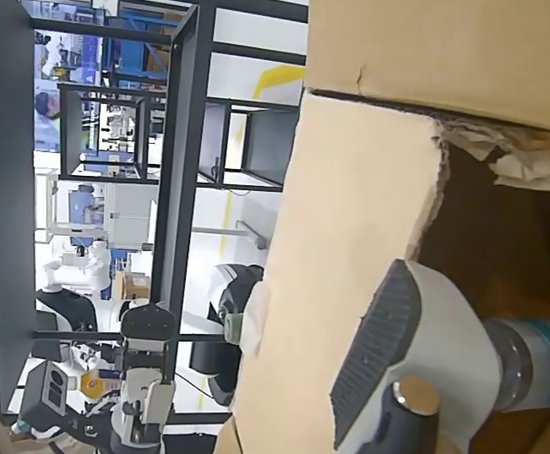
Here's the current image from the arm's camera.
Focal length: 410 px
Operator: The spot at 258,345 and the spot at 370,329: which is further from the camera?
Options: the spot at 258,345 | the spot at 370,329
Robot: the spot at 258,345
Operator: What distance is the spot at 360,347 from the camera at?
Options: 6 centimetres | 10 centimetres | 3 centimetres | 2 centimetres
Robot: 10 centimetres
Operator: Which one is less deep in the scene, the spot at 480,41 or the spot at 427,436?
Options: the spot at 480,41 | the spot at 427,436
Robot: the spot at 427,436
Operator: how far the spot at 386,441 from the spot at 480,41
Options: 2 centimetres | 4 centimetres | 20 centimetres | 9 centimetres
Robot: 9 centimetres
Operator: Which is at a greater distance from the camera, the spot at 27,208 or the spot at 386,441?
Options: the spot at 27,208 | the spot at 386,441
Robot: the spot at 27,208
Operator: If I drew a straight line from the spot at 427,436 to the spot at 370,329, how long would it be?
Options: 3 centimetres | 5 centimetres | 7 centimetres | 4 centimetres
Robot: 3 centimetres
